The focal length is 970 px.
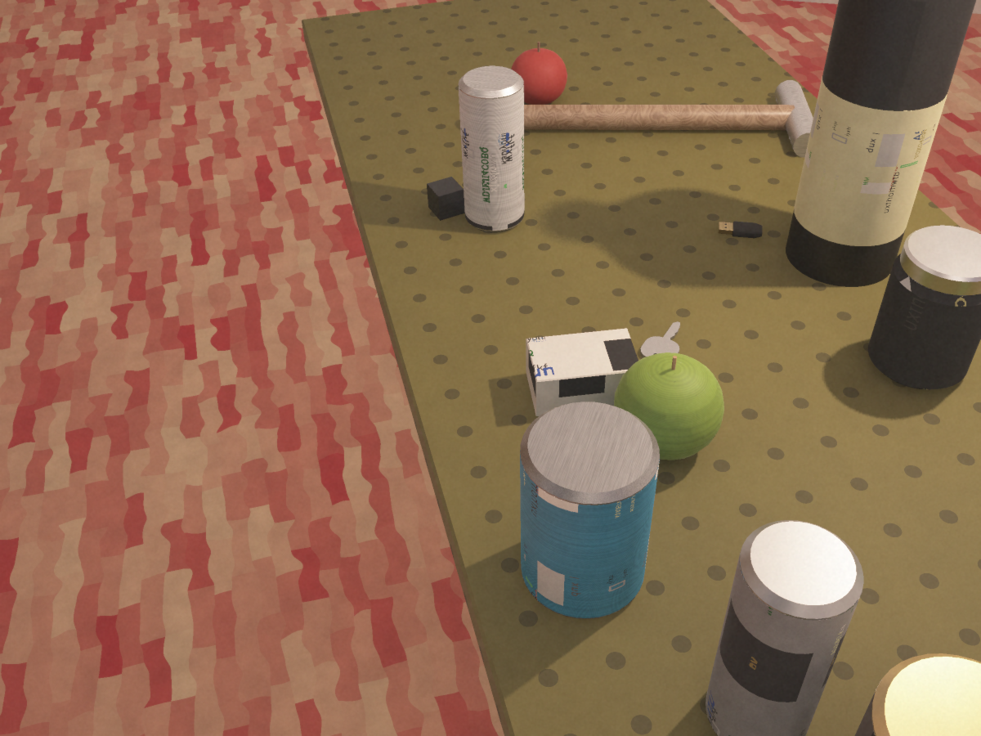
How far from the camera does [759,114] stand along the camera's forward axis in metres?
0.961

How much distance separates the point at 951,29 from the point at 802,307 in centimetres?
22.3

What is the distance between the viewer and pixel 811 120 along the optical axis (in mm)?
942

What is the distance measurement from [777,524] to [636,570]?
0.124m

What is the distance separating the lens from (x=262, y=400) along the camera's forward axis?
1.903 m

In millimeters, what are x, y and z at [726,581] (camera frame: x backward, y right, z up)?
(-580, 141, -127)

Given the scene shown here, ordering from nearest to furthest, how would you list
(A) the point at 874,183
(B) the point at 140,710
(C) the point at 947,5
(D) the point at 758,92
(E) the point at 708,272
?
(C) the point at 947,5, (A) the point at 874,183, (E) the point at 708,272, (D) the point at 758,92, (B) the point at 140,710

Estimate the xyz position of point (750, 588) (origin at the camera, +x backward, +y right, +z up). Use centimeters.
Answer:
(-42.2, 11.3, -9.6)

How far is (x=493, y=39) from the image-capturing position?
115.9cm

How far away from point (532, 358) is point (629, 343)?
7.0 centimetres

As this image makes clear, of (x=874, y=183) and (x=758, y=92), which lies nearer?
(x=874, y=183)

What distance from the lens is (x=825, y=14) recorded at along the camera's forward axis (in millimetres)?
3196

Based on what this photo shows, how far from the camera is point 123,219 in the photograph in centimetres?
239.5

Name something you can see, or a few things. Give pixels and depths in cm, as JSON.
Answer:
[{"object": "box", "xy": [577, 367], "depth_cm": 67.3}, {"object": "cube", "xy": [445, 198], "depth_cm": 86.2}]

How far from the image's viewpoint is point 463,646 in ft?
4.876

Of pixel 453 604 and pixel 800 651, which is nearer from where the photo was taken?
pixel 800 651

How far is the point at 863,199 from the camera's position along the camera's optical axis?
734mm

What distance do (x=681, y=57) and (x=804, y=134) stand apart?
0.242 m
